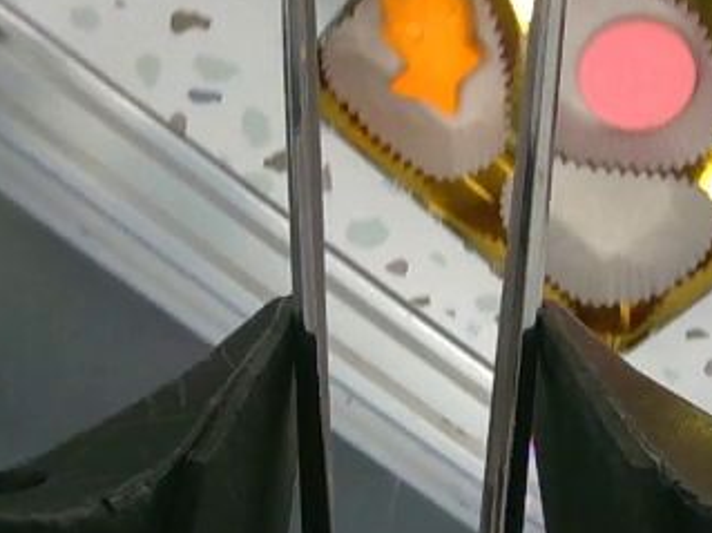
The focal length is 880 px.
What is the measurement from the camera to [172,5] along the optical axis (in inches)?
14.82

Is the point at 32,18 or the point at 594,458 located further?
the point at 32,18

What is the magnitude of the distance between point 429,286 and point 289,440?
0.943ft

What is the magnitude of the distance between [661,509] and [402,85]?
298mm

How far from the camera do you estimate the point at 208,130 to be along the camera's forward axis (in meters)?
0.404

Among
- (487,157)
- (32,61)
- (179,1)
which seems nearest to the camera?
(487,157)

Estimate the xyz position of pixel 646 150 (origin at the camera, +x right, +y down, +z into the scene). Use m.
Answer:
(0.112, -0.045, 0.331)

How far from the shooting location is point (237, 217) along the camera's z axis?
0.423 metres

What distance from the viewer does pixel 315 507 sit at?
137 mm

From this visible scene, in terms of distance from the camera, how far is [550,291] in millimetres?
361

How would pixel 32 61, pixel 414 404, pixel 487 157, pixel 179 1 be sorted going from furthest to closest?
pixel 414 404, pixel 32 61, pixel 179 1, pixel 487 157

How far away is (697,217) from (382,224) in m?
0.141

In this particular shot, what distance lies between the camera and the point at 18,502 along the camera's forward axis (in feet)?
0.222

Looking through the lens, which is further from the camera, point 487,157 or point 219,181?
point 219,181

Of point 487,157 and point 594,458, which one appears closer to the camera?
point 594,458

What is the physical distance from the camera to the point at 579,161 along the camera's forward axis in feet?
1.088

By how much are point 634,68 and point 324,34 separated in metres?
0.121

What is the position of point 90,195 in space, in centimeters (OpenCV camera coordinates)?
(-12.9, -3.5, 43.7)

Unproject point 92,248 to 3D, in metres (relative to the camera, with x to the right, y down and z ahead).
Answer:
(-0.132, -0.009, 0.452)

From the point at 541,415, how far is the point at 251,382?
0.047 metres

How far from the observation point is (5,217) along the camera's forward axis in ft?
1.501

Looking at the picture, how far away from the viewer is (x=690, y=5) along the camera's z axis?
0.957 ft

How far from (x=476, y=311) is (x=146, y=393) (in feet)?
0.636
